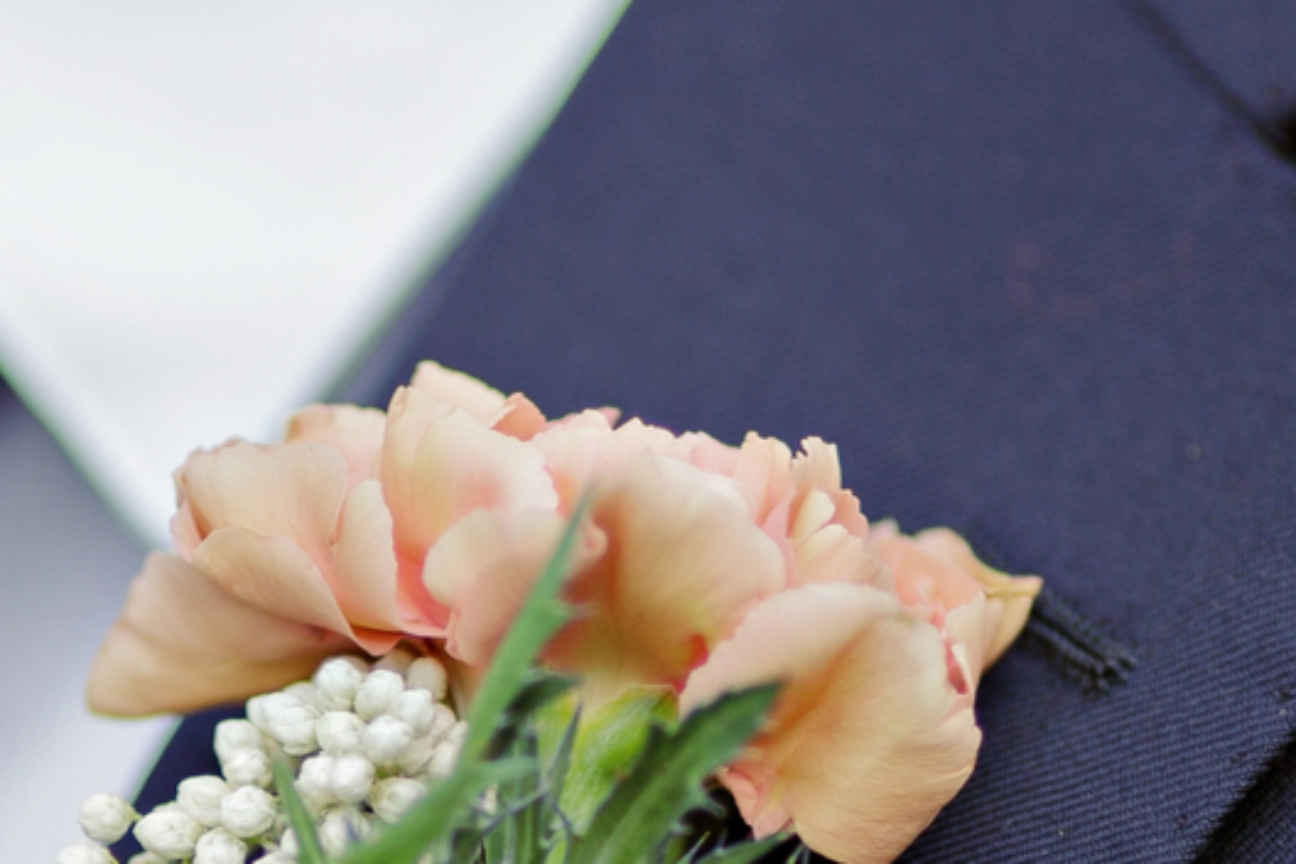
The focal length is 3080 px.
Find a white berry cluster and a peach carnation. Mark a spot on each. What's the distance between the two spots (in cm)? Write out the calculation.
White berry cluster: at (236, 833), depth: about 17.4 cm
Peach carnation: at (636, 592), depth: about 16.7 cm
Difference in the image plane: about 2.6 cm
Depth difference = 17.4 - 16.7 = 0.7 cm
Straight-line distance = sqrt(difference in the image plane^2 + depth difference^2) = sqrt(2.6^2 + 0.7^2) = 2.7 cm
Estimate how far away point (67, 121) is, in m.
0.240
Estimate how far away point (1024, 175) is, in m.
0.207
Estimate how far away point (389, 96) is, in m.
0.233
